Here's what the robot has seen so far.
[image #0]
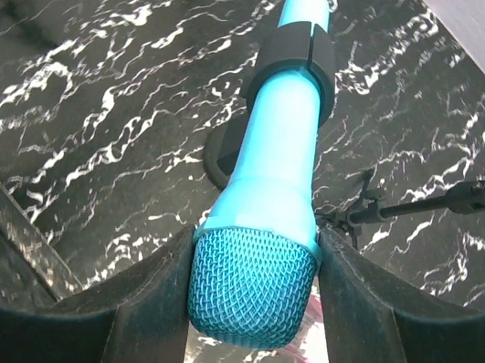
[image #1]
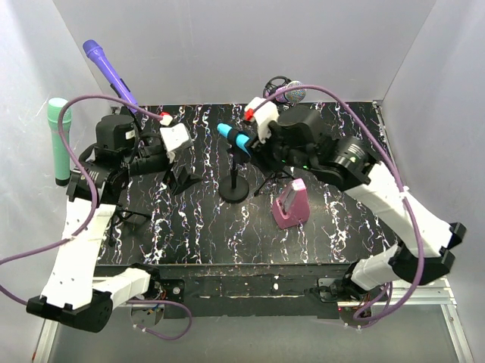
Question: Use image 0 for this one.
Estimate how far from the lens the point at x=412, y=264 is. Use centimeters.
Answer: Approx. 52.3cm.

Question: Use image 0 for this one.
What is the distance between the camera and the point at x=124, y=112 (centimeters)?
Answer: Approx. 51.2cm.

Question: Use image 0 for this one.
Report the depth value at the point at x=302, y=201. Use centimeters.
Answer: Approx. 13.8cm.

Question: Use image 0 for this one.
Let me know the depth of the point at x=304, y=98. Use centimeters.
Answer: Approx. 16.7cm.

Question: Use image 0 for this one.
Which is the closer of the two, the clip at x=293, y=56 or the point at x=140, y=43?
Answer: The clip at x=293, y=56.

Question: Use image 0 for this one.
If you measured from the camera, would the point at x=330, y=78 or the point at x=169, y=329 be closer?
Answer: The point at x=169, y=329.

